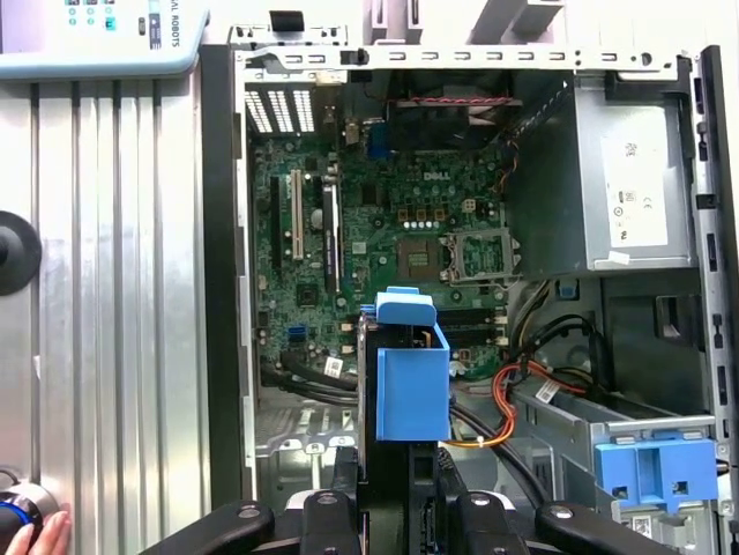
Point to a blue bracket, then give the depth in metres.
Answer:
[655,468], 0.305 metres

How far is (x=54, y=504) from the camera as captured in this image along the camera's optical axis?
0.431m

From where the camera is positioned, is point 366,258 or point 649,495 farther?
point 366,258

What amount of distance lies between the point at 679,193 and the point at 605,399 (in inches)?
7.39

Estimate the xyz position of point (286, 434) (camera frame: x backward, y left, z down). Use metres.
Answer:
(-0.337, 0.061, 0.112)

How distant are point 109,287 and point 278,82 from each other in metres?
0.267

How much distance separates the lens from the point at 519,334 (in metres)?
0.449

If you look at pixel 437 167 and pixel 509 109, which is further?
pixel 437 167

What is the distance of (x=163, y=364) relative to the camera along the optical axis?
44.8 cm

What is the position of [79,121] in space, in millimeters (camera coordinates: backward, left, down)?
(-458, 295, -163)

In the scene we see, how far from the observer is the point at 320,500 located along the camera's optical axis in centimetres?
11.1

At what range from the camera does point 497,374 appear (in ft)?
1.392

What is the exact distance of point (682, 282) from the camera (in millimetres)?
354

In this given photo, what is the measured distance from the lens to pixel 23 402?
43.8cm

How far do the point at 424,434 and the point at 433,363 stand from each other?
1.9 centimetres

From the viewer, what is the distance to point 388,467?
130 millimetres

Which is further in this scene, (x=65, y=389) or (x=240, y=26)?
(x=65, y=389)

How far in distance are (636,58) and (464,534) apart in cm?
34.6
